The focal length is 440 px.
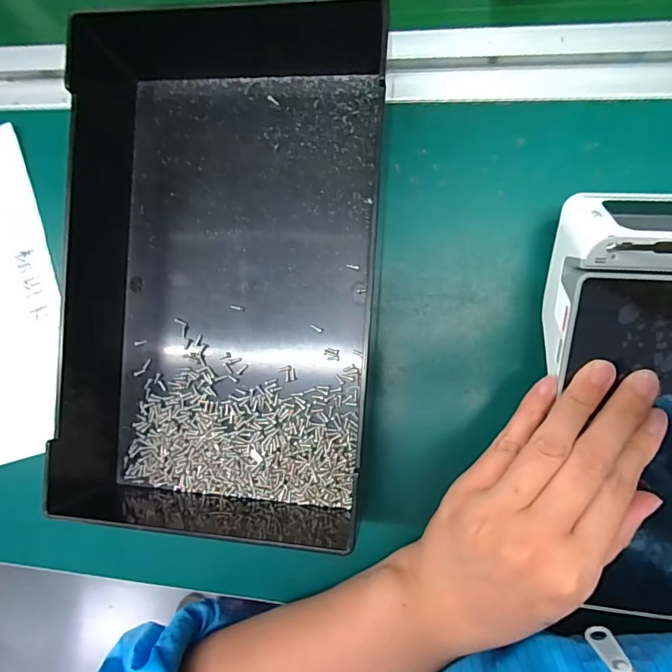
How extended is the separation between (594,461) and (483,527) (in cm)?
5.1

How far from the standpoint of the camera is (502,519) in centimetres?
17.0

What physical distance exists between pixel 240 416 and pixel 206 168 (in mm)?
149

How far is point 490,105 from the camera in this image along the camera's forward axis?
254 millimetres

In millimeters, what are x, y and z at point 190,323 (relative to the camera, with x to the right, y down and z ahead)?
(-88, -7, 270)

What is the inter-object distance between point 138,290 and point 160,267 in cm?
2.0

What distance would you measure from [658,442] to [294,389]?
0.178m

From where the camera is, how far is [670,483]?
0.195m

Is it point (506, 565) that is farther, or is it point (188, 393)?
point (188, 393)

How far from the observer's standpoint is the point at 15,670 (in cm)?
114.6

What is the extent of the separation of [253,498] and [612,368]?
0.197 meters

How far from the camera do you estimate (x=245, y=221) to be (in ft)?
0.868

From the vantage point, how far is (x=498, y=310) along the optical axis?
0.244 meters

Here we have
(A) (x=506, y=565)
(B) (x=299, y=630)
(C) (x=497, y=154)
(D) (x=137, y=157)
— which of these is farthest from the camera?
(D) (x=137, y=157)

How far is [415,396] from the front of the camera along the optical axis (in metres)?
0.249

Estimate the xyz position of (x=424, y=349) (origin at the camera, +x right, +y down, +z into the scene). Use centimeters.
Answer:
(5.0, 0.8, 25.0)

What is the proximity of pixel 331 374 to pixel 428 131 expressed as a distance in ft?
0.490

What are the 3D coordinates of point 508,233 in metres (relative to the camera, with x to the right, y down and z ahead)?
(0.096, -0.057, 0.247)

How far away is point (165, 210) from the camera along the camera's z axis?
0.274 meters

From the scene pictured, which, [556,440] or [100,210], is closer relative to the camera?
[556,440]

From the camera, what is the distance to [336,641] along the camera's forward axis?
0.204 meters

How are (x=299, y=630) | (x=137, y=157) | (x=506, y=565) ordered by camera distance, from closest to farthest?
1. (x=506, y=565)
2. (x=299, y=630)
3. (x=137, y=157)

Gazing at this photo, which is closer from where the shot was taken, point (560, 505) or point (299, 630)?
point (560, 505)
